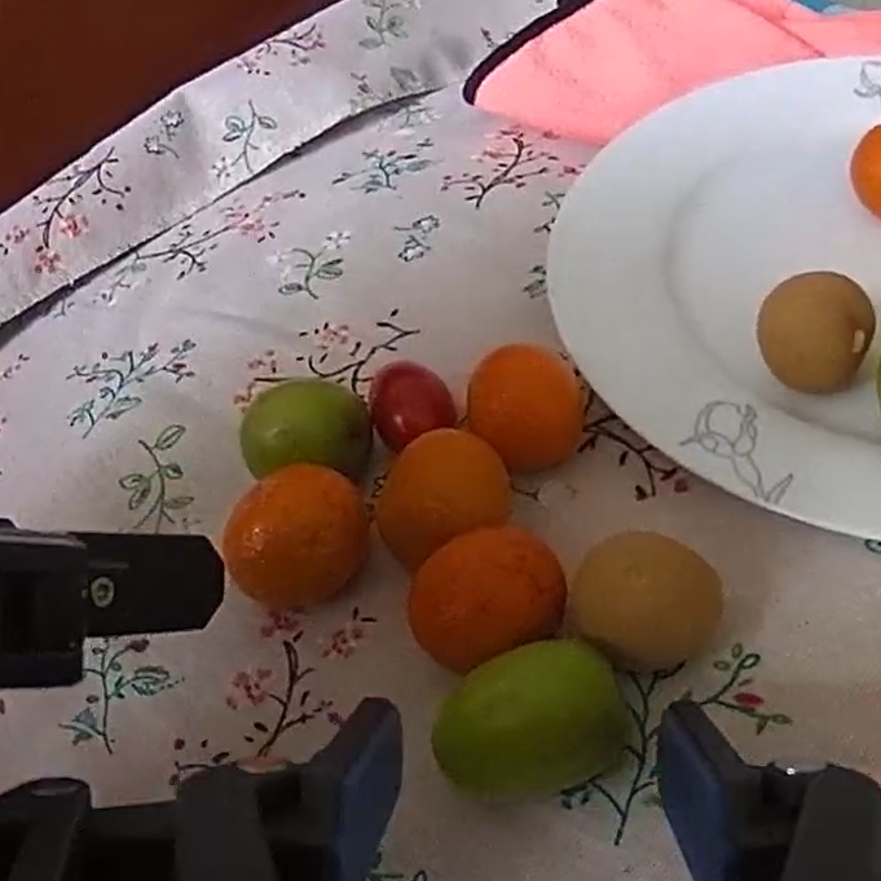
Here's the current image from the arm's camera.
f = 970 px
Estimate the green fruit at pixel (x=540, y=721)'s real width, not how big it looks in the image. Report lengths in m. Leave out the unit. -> 0.035
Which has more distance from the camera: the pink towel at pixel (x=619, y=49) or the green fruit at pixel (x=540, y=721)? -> pink towel
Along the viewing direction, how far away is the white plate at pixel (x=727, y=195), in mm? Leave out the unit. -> 280
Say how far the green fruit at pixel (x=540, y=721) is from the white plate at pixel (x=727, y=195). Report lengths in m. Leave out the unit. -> 0.183
